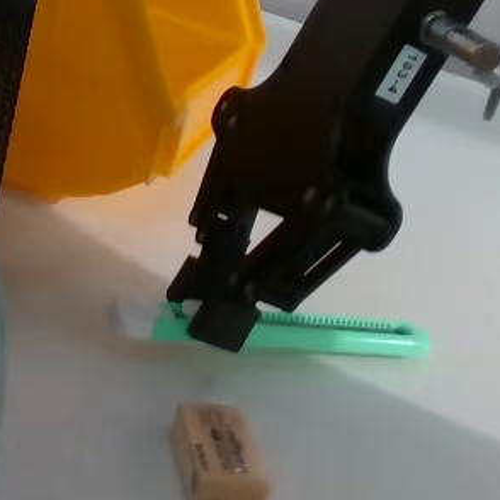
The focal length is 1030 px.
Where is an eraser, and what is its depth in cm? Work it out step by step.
Position in the image: (218, 456)
Opposite edges: (179, 469), (258, 447)
Size in pixels = √((258 - 179)² + (469 - 447)²) = 82 px
Physical size ≈ 2.4 cm
Depth = focal length · physical size / size in pixels = 1030 · 2.4 / 82 = 30.1 cm
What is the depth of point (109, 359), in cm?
35.1
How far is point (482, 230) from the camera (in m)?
0.52
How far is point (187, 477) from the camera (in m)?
0.30
